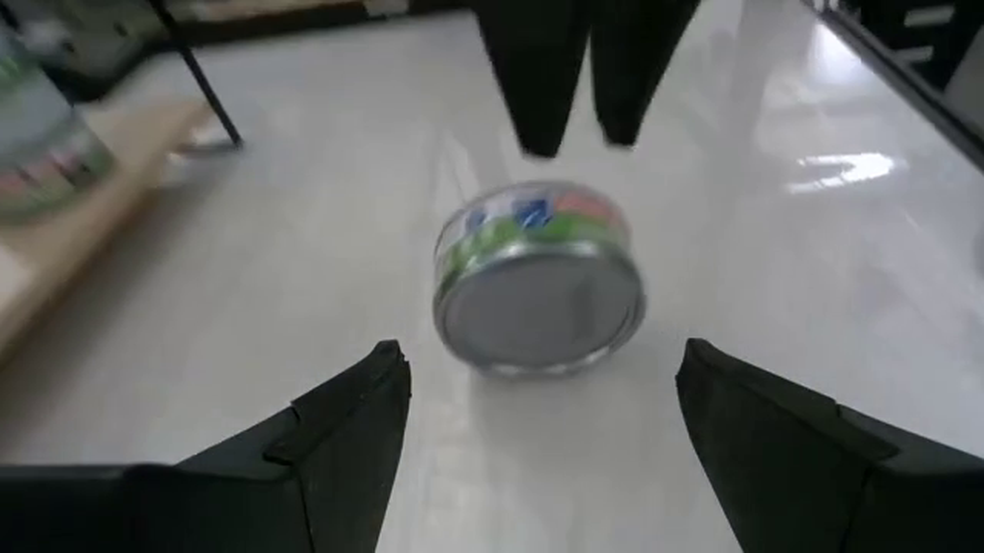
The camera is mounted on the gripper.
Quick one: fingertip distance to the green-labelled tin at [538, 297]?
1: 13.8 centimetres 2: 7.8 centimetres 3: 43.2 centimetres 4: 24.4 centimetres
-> 2: 7.8 centimetres
